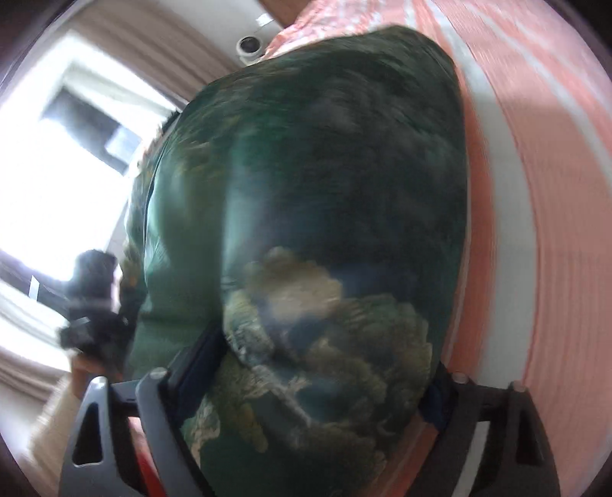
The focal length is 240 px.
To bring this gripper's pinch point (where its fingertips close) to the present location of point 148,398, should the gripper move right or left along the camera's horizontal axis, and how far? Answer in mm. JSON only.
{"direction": "left", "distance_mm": 48}

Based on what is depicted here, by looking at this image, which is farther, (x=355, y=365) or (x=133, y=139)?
(x=133, y=139)

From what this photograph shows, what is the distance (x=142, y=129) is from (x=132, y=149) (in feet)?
0.926

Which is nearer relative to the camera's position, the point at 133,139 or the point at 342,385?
the point at 342,385

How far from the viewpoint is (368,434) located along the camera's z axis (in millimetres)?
58

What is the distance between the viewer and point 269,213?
7.4 cm

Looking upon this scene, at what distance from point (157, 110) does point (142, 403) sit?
2.733m

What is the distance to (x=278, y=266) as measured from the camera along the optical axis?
0.072 metres

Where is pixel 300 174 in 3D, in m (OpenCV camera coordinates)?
(-0.003, -0.029, 0.073)

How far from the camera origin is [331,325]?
0.213 feet

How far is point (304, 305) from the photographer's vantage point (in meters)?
0.067

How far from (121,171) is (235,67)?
1.702 m

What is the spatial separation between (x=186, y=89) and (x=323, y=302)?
2.267m

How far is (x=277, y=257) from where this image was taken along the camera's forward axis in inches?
2.82

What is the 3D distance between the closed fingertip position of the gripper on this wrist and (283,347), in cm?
6.2

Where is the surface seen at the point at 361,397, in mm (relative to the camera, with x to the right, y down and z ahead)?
(16, 40, 61)

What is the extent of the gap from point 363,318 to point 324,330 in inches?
0.47

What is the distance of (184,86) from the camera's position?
137.0 cm

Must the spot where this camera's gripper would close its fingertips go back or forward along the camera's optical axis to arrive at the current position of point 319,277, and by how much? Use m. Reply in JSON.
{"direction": "back", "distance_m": 0.060}

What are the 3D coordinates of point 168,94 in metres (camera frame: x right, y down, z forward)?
(-1.199, -1.438, 1.340)

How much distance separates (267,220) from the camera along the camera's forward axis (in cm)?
7.4

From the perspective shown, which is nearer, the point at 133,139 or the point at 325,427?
the point at 325,427

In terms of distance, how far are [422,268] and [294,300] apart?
0.043 metres

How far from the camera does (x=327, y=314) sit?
6.5cm

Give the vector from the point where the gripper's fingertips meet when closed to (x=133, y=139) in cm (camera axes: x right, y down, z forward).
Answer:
(-202.4, -145.9, 172.8)
